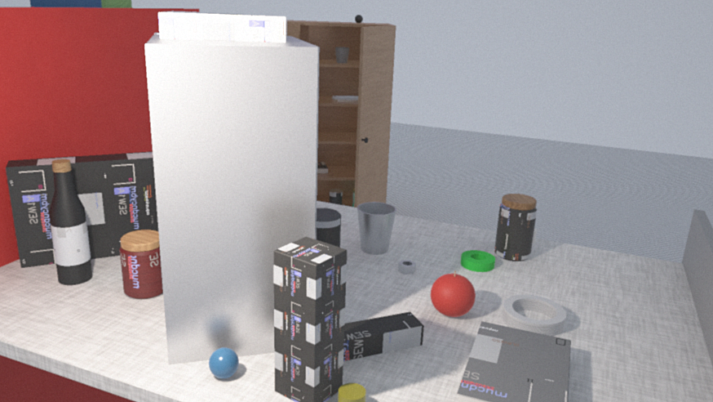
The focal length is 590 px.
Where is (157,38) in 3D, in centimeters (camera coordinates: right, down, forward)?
(-28.0, -22.8, 83.1)

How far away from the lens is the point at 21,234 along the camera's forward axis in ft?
3.74

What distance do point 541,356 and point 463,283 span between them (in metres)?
0.19

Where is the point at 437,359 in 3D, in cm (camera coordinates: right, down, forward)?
(12.6, 24.5, 91.5)

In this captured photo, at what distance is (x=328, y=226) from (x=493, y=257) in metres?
0.36

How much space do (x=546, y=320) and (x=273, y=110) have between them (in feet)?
1.88

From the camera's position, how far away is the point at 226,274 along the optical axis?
2.802 feet

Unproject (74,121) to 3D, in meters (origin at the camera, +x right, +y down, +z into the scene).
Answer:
(-0.608, -0.172, 1.272)

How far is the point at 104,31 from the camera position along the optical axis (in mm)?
1310

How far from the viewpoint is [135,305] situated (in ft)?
3.41

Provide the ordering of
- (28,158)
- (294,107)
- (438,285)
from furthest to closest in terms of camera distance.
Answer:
(28,158) → (438,285) → (294,107)

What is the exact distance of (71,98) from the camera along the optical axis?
125.4cm

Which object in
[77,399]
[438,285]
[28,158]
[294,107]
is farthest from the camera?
[77,399]

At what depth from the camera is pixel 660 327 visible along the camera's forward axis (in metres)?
1.04

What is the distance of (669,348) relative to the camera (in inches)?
38.26

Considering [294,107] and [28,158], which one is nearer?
[294,107]

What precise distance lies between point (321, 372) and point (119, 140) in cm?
88.9

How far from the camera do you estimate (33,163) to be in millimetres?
1123

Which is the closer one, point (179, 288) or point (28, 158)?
point (179, 288)

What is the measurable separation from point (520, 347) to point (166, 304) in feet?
1.74

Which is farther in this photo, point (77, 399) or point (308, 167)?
point (77, 399)

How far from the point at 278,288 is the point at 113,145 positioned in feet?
2.67

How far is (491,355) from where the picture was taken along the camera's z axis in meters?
0.88
